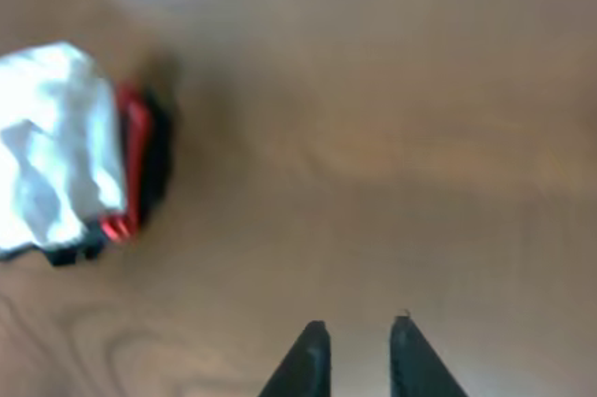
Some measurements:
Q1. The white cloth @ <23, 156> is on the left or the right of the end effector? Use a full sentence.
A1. Horizontally, the white cloth @ <23, 156> is offset from the gripper to the left.

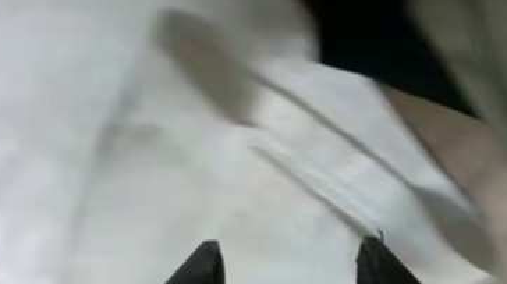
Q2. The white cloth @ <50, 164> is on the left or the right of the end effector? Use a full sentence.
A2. Horizontally, the white cloth @ <50, 164> is offset from the gripper to the left.

